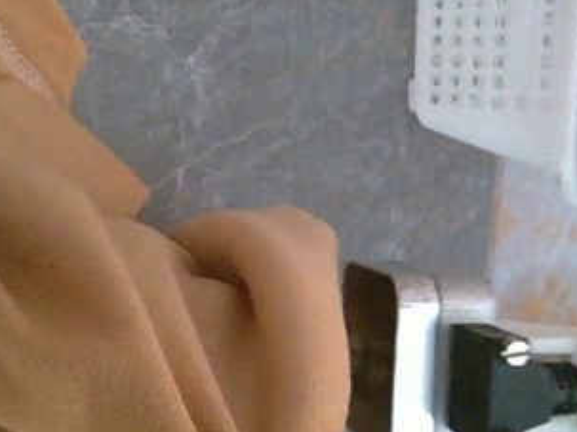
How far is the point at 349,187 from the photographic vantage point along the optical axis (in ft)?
1.33

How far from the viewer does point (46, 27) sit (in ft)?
0.74

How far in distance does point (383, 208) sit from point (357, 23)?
110 millimetres

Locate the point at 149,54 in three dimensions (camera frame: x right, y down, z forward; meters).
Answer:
(-0.051, -0.059, 0.273)

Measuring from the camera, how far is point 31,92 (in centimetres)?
21.3

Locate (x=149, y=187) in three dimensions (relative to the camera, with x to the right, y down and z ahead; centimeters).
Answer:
(-5.2, -1.1, 28.0)

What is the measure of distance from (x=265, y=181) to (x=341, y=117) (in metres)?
0.07

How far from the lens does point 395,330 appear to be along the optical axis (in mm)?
158

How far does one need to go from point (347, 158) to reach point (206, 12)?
0.433 feet

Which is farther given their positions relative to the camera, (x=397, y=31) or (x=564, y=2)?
(x=397, y=31)

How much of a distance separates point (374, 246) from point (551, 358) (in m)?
0.29

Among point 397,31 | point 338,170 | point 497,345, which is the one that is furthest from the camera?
point 397,31

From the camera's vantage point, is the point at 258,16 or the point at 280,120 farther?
the point at 280,120

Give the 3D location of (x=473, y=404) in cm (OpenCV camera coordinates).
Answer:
(3.7, 3.7, 14.9)

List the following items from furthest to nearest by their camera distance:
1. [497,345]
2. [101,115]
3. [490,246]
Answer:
[490,246]
[101,115]
[497,345]

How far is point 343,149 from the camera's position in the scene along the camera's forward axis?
39.5 centimetres

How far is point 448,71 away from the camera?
1.377 ft

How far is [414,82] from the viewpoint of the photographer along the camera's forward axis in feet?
1.45

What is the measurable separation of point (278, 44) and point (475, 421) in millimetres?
227

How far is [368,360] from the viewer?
0.17m

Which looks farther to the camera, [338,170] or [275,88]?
[338,170]

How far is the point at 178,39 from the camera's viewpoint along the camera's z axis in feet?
0.93
